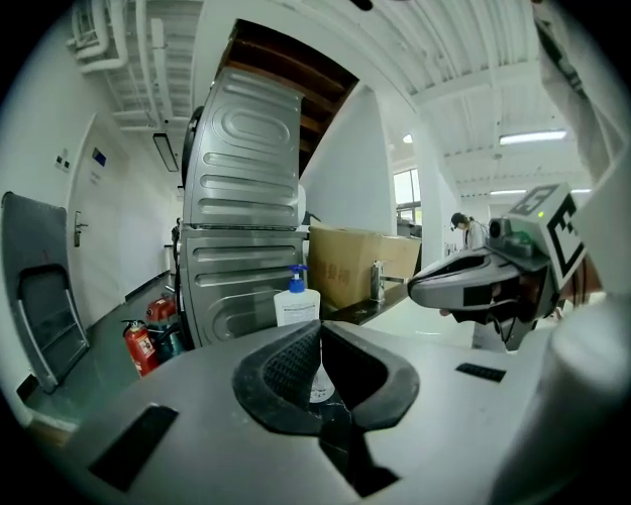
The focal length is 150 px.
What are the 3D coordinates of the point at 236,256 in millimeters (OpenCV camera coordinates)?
(-295, 14, 534)

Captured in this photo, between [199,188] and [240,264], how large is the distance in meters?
0.31

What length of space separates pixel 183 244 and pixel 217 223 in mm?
140

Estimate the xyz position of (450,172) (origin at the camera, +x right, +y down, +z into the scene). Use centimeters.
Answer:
(290.1, -171.4, 237.5)

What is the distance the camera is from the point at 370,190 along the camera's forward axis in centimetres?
120.5

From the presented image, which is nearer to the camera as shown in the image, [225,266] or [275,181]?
[225,266]

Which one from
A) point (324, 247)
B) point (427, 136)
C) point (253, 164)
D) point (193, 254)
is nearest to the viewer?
point (193, 254)

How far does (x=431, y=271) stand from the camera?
0.14 m

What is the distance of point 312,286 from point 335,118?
6.094 ft

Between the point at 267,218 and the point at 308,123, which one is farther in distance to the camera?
the point at 308,123

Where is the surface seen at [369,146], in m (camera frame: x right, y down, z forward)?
(0.479, -0.947, 1.156)

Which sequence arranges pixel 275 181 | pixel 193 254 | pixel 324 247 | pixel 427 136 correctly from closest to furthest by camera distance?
pixel 193 254, pixel 275 181, pixel 324 247, pixel 427 136

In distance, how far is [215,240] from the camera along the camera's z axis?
1.588 feet

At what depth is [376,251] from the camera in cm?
63.3

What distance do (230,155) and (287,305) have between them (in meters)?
0.58

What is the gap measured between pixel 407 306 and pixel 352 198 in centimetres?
108.8

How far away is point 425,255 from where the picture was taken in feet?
5.03

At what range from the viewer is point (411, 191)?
6.01 meters

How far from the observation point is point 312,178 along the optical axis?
182.6 centimetres

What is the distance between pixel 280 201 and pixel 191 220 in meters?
0.35

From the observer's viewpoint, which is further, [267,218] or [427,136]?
[427,136]

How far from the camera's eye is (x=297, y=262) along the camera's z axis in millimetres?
691

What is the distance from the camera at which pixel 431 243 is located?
1.47m
